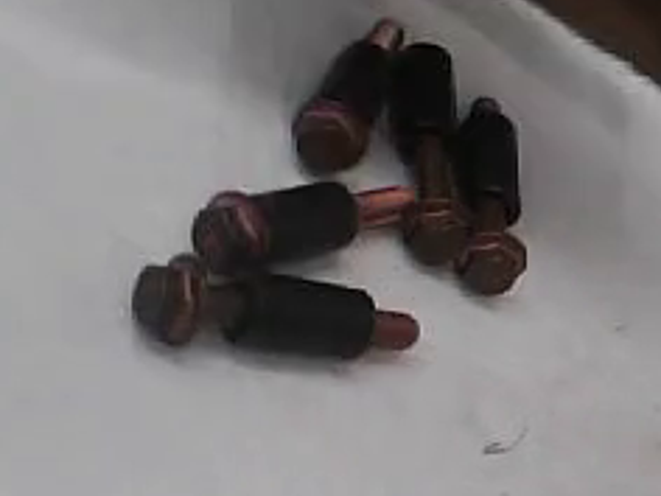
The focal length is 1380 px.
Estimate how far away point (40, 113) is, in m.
0.320
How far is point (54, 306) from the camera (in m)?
0.295
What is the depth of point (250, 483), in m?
0.301
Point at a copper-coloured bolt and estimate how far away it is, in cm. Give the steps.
Pixel: (245, 236)
Edge pixels: (299, 187), (306, 257)
Apparent size = sqrt((306 - 299)^2 + (257 - 187)^2) = 70 px
Real size ≈ 1.7 cm
Distance from the camera = focal length * real size / apparent size = 1380 * 1.7 / 70 = 33.5 cm
